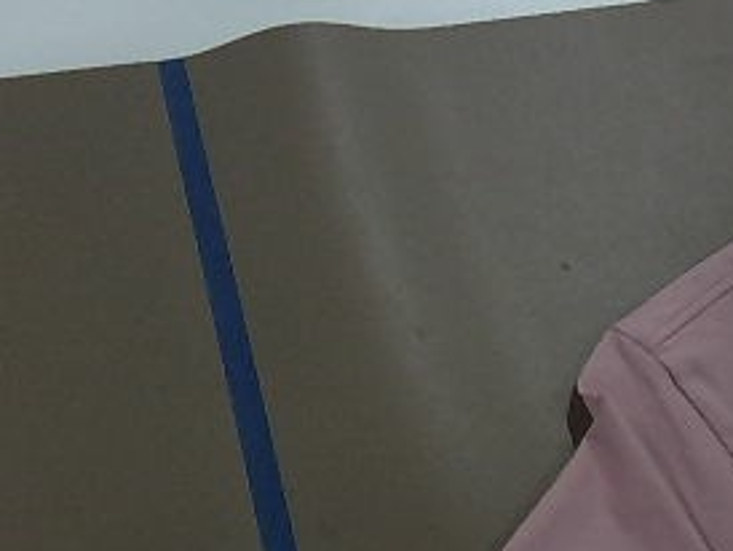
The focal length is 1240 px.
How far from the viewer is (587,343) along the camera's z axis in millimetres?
428

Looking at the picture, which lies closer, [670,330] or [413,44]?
[670,330]

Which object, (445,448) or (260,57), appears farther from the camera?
(260,57)

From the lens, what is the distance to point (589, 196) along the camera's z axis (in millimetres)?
460

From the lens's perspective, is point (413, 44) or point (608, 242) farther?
point (413, 44)

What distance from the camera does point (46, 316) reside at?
41.5 centimetres

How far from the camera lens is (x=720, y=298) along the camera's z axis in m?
0.441

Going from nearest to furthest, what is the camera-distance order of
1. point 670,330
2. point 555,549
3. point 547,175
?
point 555,549, point 670,330, point 547,175

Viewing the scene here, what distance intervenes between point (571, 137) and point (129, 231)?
6.65 inches

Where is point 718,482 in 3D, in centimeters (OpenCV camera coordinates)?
(11.6, 6.8, 40.3)

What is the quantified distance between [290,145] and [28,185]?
9.3 cm

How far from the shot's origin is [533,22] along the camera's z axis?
1.646 feet

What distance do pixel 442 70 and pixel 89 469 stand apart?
205mm

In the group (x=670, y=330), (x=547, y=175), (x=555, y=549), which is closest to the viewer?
(x=555, y=549)

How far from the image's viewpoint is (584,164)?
0.468 m

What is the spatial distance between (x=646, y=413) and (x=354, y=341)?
0.331 ft

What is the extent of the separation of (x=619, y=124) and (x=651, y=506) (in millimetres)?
157

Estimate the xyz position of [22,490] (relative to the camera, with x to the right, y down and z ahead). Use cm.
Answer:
(-10.5, 6.6, 38.4)

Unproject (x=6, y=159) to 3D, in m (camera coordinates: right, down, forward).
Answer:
(-0.126, -0.041, 0.446)

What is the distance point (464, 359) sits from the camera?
0.420 m

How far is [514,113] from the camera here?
1.567 feet

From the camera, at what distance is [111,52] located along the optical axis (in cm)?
60.9

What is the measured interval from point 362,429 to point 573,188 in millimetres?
128
